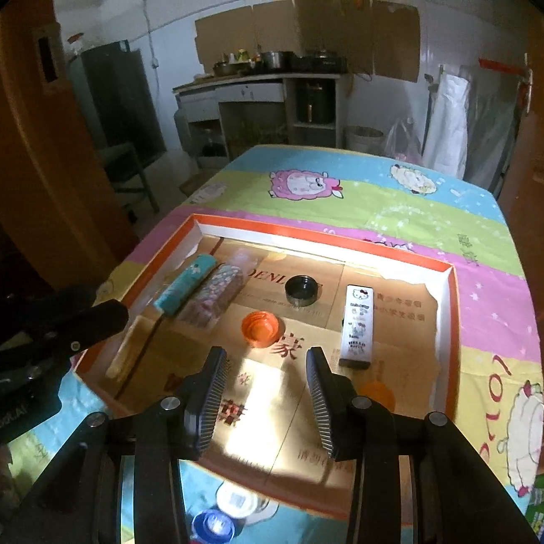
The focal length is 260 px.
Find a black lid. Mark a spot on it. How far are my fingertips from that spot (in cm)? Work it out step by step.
Where the fingertips would meet: at (270, 358), depth ~ 12.9 cm
Black lid: at (303, 289), depth ~ 23.3 cm
Ahead = object depth - fingertip depth = 23.3 - 12.9 = 10.4 cm
Right of the fingertips ~ 3.0 cm
Down from the fingertips ~ -3.4 cm
Total distance = sqrt(ahead**2 + right**2 + down**2) = sqrt(10.4**2 + 3.0**2 + (-3.4)**2) = 11.3 cm
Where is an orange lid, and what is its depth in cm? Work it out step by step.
Location: (260, 329)
Edges: (244, 337), (281, 319)
Size in pixels = sqrt((281 - 244)**2 + (337 - 319)**2) = 41 px
Physical size ~ 3.4 cm
Distance from the camera = focal length * physical size / size in pixels = 260 * 3.4 / 41 = 21.6 cm
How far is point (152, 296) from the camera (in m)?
0.257
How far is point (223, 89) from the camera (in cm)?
132.6
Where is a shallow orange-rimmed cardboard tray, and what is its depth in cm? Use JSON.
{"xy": [451, 310], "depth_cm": 18.6}
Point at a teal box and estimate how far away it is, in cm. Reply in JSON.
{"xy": [186, 289], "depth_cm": 24.7}
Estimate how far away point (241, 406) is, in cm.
18.1
